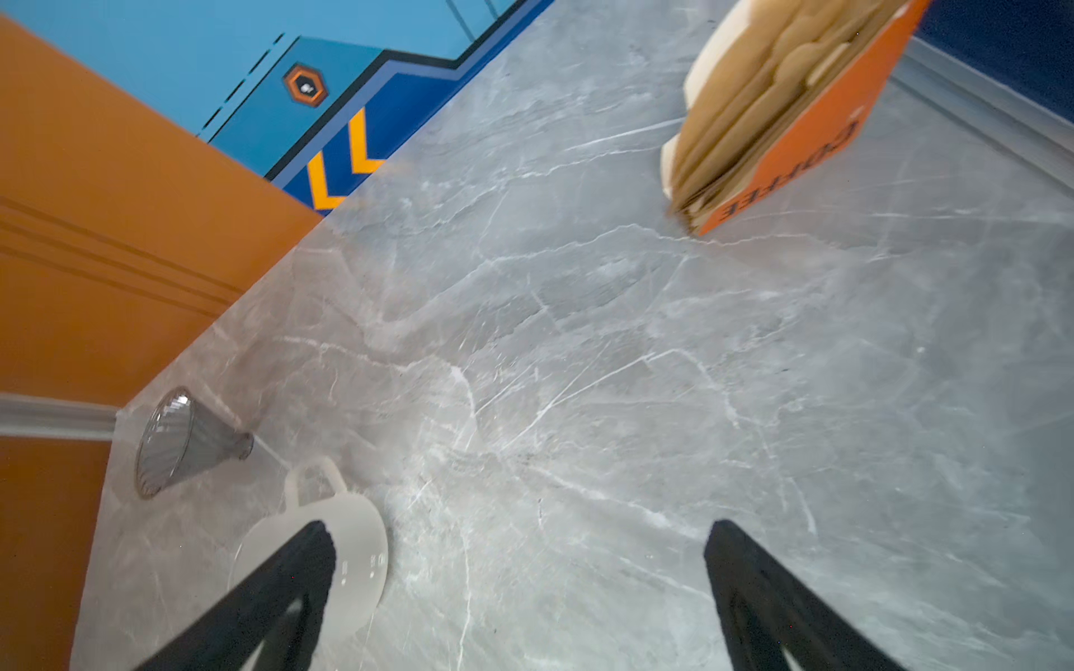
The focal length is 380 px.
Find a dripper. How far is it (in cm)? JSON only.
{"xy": [186, 445], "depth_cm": 38.8}
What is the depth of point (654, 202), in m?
0.31
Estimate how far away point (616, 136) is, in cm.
34.5
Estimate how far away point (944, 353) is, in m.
0.20
